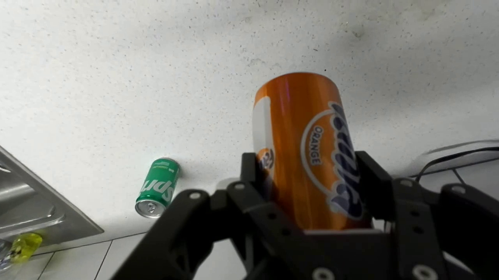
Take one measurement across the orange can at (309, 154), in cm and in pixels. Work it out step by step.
True size ≈ 4.8 cm
Opposite edges: (262, 167), (352, 144)
Size in pixels = √((352 − 262)² + (167 − 144)²) = 93 px
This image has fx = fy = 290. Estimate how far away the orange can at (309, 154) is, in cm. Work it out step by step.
Distance from the camera = focal length × true size ÷ size in pixels = 290 × 4.8 ÷ 93 = 15.0 cm
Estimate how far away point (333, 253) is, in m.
0.089
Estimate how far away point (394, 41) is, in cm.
38.9
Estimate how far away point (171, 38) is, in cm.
39.6
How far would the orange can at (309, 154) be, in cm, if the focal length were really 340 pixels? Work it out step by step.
Distance from the camera = focal length × true size ÷ size in pixels = 340 × 4.8 ÷ 93 = 17.5 cm
